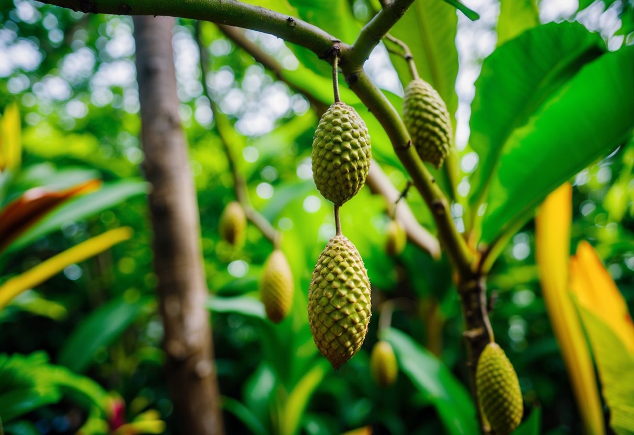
i need the depth for the surface at <335, 121>
The surface at <335, 121> sits 29 cm from the camera.

Give me the depth of the large green leaf located at <521, 87>.
Seen from the camera, the large green leaf located at <521, 87> lies at a depth of 44 cm.

What's the depth of the surface at <513, 169> in this frame?
The camera is separated from the surface at <513, 169> by 45 cm.

What's the distance between the surface at <524, 115> and the large green leaf located at <521, 87>?
The vector from the surface at <524, 115> to the large green leaf located at <521, 87> has a length of 3 cm.

How far is the surface at <555, 260> from me, looking through this camera?
The range from the camera to the surface at <555, 260> is 60 cm.

Tell me how far into the scene the surface at <524, 115> sits, measured from the camera.
The distance between the lens and the surface at <524, 115> is 46 cm.

If I drew a straight line from the surface at <335, 121> to the surface at <513, 169>, how long would it be?
The direct distance between the surface at <335, 121> and the surface at <513, 169> works out to 23 cm.

